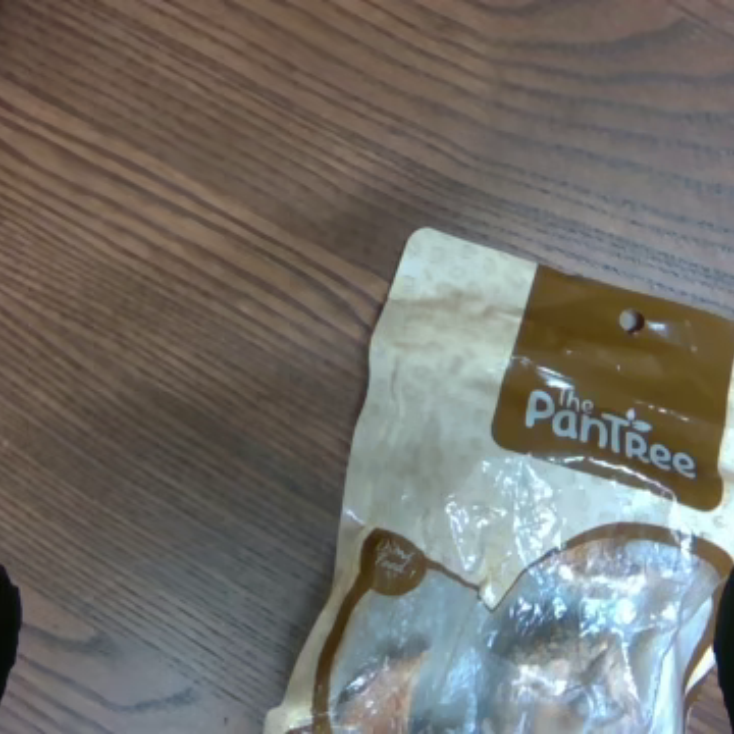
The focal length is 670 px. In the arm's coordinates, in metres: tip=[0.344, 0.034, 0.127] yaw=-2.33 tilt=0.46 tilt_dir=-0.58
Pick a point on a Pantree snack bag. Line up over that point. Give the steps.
Pantree snack bag: pixel (606, 447)
Spot straight below the gripper: (386, 471)
Error right in the image ~ 0.066 m
Error up in the image ~ 0.012 m
Image right, in the arm's axes = (cos(yaw), sin(yaw)) = (cos(-2.33), sin(-2.33)) = (-0.688, -0.725)
Image up, in the arm's axes = (-sin(yaw), cos(yaw)) = (0.725, -0.688)
Move = error right * image right + error up * image up = 0.066 * (-0.688, -0.725) + 0.012 * (0.725, -0.688) = (-0.037, -0.056) m
Target = tip + move = (0.344, 0.034) + (-0.037, -0.056) = (0.307, -0.022) m
Length of the move = sqrt((-0.037)**2 + (-0.056)**2) = 0.067 m
Lined up to begin with (within 0.02 m)? 0.067 >= 0.02, so no
